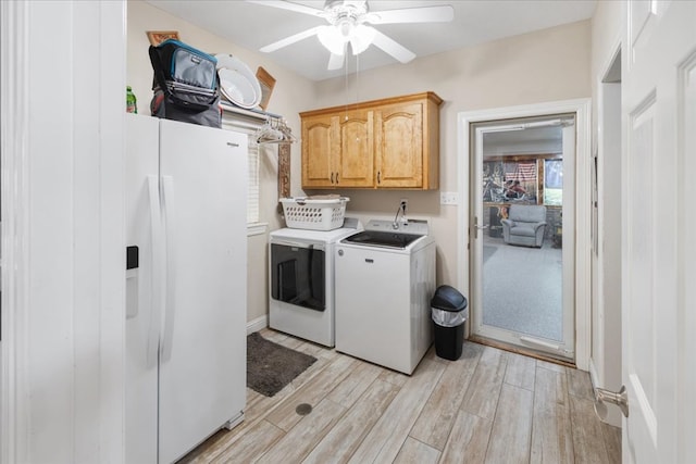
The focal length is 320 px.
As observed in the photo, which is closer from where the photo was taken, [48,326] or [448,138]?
[48,326]

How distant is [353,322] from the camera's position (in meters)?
2.62

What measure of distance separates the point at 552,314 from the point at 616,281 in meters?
1.03

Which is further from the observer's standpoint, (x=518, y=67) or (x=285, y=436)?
(x=518, y=67)

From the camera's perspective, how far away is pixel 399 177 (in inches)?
113

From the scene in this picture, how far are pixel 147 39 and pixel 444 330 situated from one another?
3.03 m

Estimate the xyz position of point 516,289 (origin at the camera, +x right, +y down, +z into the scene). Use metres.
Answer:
(1.56, 0.53, 2.99)

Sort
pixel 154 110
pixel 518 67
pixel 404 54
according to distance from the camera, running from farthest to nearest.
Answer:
pixel 518 67, pixel 404 54, pixel 154 110

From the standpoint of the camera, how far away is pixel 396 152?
2.87 metres

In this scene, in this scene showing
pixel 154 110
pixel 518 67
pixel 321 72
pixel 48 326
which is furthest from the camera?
pixel 321 72

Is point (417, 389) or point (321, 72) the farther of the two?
point (321, 72)

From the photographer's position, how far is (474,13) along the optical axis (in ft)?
7.55

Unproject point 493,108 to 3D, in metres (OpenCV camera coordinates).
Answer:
(1.22, -1.04, 2.71)

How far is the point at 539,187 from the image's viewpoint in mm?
2635

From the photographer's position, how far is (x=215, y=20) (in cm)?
244

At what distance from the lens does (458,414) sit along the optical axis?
1962 mm

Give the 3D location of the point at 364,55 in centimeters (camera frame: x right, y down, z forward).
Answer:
(16, -164, 300)

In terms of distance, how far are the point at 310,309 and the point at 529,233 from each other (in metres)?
2.00

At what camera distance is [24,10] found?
0.42m

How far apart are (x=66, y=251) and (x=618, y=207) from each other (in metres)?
2.34

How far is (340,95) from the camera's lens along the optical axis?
350cm

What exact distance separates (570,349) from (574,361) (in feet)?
0.31

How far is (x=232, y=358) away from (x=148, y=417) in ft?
1.50
